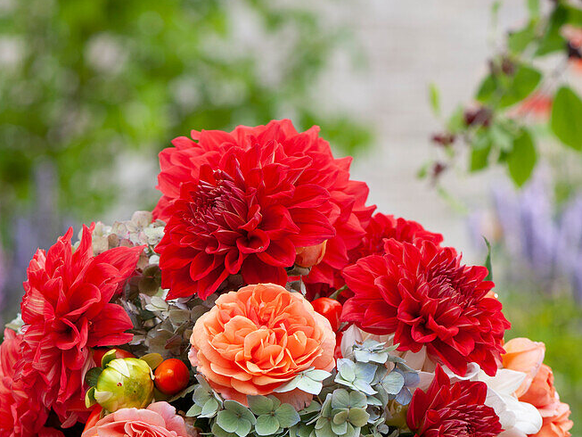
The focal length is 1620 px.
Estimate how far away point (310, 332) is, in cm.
99.5
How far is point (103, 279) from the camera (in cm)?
102.8
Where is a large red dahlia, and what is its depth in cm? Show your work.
Location: (254, 208)
Edges: (154, 216), (366, 191)
Span in pixels = sqrt((366 - 154)^2 + (216 - 191)^2) = 213 px
Real span ≈ 13.4 cm
Distance = focal length * real span / span in pixels = 1620 * 13.4 / 213 = 101.9 cm
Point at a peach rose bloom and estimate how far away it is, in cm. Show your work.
Location: (261, 342)
Edges: (190, 351), (335, 334)
Span in pixels = sqrt((335 - 190)^2 + (351 - 334)^2) = 146 px
Real span ≈ 8.9 cm
Distance = focal length * real span / span in pixels = 1620 * 8.9 / 146 = 98.8 cm
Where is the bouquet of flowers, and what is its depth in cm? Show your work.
Location: (271, 355)
Edges: (6, 331), (565, 404)
Span in pixels = sqrt((565 - 6)^2 + (404 - 331)^2) = 564 px
Real span ≈ 35.4 cm
Distance = focal length * real span / span in pixels = 1620 * 35.4 / 564 = 101.7 cm
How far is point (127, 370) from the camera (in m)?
1.011
